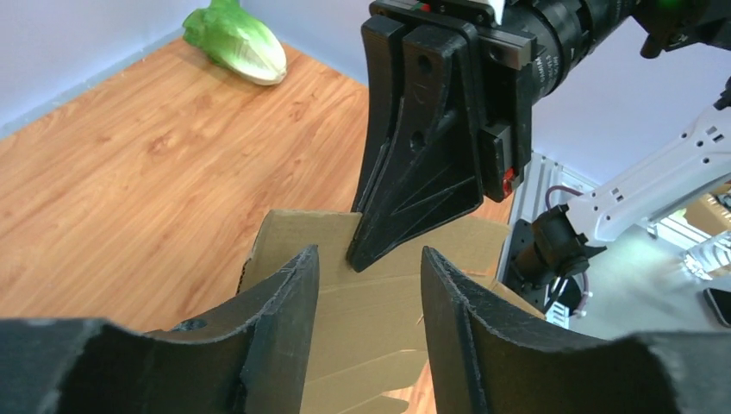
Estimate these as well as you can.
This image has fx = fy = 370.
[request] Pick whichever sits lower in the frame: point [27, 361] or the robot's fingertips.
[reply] Point [27, 361]
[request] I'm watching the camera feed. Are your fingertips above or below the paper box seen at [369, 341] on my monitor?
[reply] Above
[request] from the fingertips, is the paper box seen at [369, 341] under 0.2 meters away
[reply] Yep
